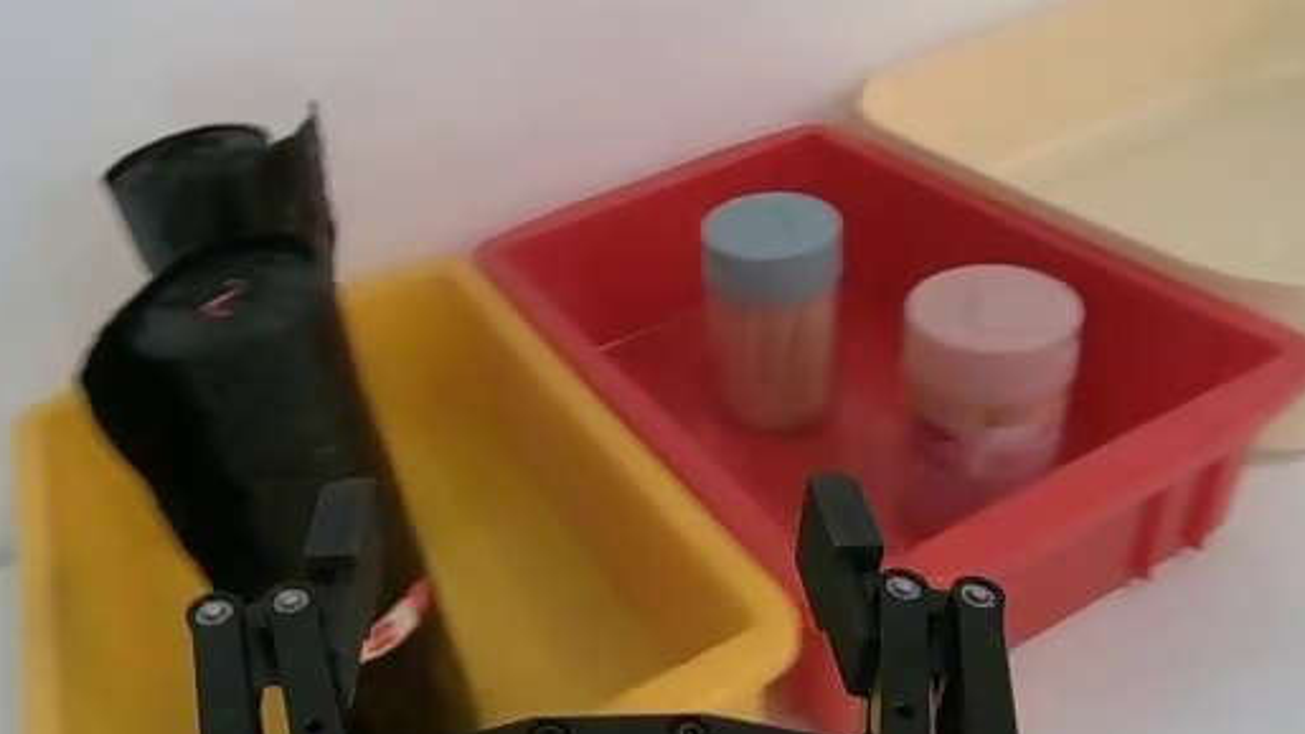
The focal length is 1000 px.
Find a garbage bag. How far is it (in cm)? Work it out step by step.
Position in the image: (252, 415)
Endpoints: (142, 478), (370, 418)
Size in pixels = √((370 − 142)² + (478 − 418)²) = 236 px
Real size ≈ 5.1 cm
Depth = focal length × real size / size in pixels = 1000 × 5.1 / 236 = 21.6 cm
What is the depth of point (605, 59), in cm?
44.4
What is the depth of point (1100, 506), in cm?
27.5
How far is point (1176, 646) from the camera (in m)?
0.323
